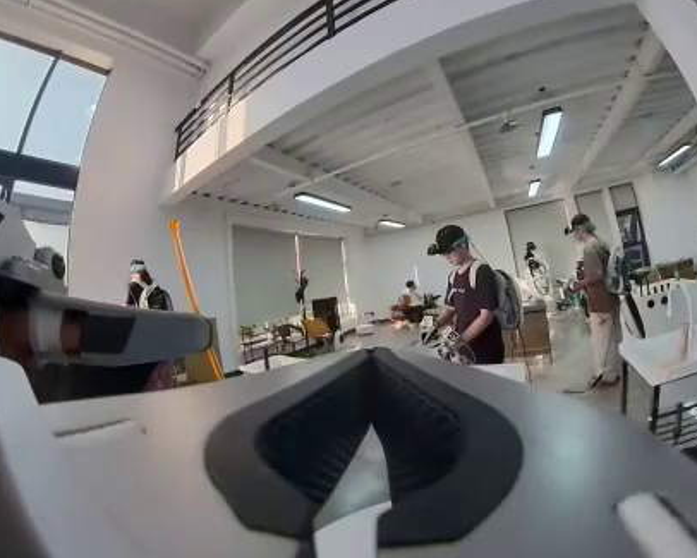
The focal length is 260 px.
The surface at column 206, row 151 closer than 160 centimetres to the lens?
no
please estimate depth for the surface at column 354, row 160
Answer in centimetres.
311.1 centimetres from the camera.
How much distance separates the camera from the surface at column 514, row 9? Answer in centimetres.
Roughly 72.0 centimetres.
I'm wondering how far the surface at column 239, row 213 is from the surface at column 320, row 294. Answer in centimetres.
Estimated: 211.7 centimetres.
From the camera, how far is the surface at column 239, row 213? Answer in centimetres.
436.3 centimetres.
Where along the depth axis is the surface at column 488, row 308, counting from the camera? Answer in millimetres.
It's 1412 millimetres away.
